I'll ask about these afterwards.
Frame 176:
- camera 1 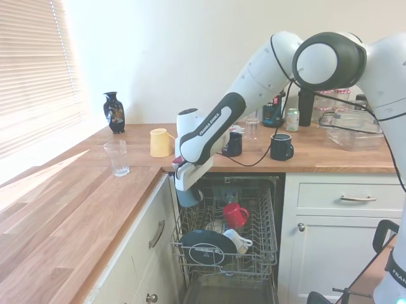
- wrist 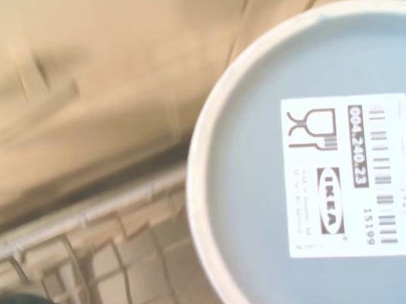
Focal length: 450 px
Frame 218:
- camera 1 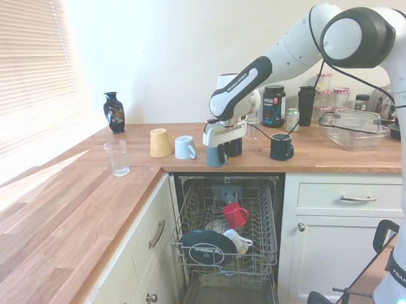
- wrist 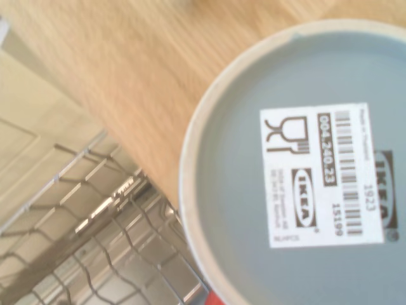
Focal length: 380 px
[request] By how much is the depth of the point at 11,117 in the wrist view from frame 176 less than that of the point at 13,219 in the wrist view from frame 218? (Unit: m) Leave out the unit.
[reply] 0.045
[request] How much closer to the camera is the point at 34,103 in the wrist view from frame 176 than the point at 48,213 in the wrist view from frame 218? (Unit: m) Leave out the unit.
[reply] 0.078
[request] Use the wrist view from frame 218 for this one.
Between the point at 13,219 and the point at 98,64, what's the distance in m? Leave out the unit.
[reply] 0.197
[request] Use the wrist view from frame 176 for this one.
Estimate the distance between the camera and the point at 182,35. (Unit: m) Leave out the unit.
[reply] 0.283
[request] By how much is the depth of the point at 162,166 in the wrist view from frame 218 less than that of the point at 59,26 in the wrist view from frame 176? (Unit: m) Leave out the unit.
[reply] 0.104
